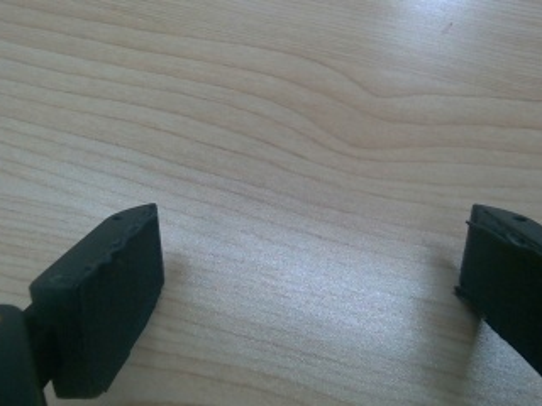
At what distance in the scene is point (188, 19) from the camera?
158 mm

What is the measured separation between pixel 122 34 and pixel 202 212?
92mm

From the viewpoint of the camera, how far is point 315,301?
10.2 centimetres

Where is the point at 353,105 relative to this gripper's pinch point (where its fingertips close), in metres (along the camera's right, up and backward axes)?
(0.018, 0.042, -0.021)

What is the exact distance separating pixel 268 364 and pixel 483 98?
120 millimetres

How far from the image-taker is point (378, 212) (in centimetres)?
11.4

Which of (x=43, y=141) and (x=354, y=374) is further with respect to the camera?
(x=43, y=141)

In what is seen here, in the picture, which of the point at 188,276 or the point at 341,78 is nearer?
the point at 188,276

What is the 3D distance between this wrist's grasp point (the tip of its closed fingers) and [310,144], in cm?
3.0

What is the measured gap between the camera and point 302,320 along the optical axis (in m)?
0.100

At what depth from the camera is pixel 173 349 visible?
97mm

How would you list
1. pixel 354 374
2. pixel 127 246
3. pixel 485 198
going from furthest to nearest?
1. pixel 485 198
2. pixel 354 374
3. pixel 127 246

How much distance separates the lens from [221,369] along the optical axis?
0.095m

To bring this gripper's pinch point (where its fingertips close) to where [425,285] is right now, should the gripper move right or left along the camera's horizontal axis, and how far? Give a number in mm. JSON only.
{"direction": "right", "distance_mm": 32}

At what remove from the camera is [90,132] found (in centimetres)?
13.0

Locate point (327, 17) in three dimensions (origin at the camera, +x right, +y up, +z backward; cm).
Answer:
(2.4, 8.0, -15.7)

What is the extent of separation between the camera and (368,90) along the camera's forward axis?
13.7cm

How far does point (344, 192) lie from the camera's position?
0.117 metres

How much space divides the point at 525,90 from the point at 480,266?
0.092 meters

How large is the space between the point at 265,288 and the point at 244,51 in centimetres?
9.6

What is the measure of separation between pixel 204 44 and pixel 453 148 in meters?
0.104

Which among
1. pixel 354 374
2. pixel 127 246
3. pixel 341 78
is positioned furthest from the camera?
pixel 341 78

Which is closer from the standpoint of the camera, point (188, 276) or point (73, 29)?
point (188, 276)

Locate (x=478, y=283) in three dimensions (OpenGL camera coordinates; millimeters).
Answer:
(48, -19, -84)

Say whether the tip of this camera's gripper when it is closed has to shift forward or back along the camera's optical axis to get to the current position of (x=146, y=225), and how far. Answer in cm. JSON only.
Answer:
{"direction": "back", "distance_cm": 3.4}

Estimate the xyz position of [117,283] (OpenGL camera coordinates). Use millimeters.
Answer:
(-27, -14, -66)

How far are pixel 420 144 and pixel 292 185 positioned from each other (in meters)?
0.047
